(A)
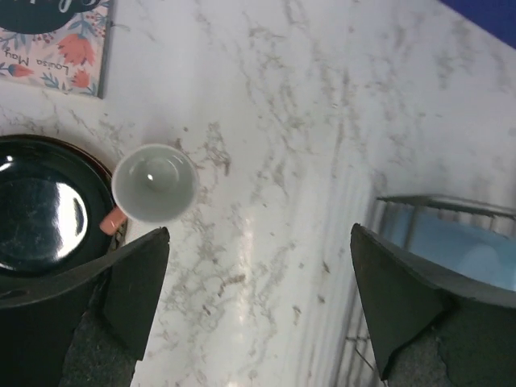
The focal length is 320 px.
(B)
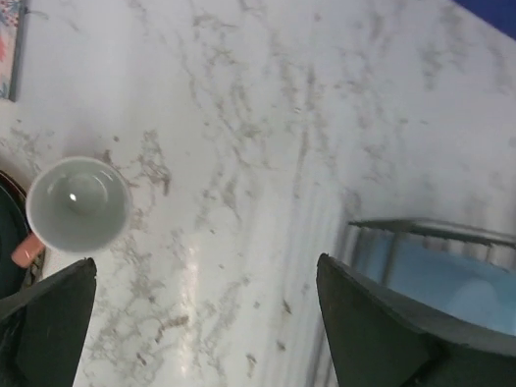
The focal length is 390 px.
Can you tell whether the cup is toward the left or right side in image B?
left
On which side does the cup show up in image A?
left
